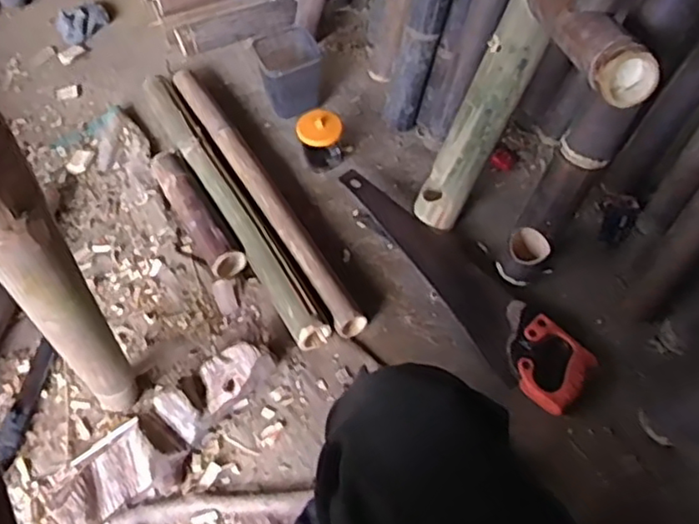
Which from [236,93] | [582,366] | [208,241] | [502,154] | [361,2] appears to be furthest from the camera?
[361,2]

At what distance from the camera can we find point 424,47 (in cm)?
107.7

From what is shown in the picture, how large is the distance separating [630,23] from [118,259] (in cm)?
80.6

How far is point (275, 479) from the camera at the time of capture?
2.766ft

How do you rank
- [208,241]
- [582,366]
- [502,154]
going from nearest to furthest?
[582,366] < [208,241] < [502,154]

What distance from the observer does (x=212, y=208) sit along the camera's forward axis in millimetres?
1058

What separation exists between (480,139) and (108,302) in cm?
61.5

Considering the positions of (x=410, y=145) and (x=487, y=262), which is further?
(x=410, y=145)

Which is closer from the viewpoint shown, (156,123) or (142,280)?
(142,280)

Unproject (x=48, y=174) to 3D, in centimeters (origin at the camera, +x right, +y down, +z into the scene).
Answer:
(-53.9, -15.6, 116.2)

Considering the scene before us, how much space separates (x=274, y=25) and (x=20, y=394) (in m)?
0.876

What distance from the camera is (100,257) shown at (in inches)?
41.54

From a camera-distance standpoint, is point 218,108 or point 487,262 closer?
point 487,262

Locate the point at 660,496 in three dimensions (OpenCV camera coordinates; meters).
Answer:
(0.392, 0.295, 0.818)

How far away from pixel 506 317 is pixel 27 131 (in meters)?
0.948

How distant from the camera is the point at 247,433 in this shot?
88.0 centimetres

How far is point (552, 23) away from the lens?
74.9 centimetres

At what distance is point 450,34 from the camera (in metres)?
1.079

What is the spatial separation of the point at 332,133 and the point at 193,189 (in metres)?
0.250

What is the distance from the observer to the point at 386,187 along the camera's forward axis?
113.2 cm

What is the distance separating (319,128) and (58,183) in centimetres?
47.3

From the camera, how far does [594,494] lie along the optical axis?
2.711ft

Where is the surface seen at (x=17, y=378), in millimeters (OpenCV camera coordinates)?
(-476, 166, 927)
